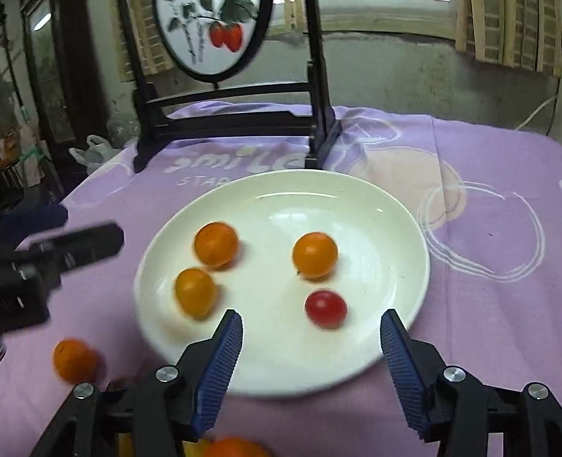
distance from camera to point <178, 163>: 48.9 cm
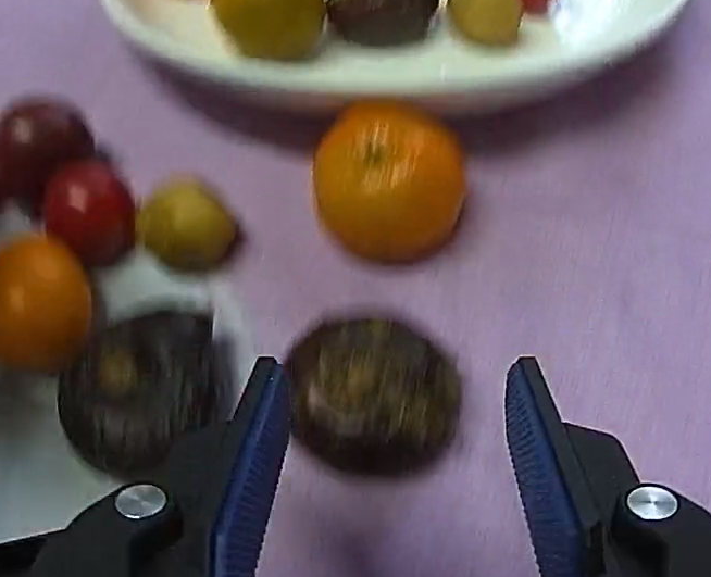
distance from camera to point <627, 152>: 20.6 cm
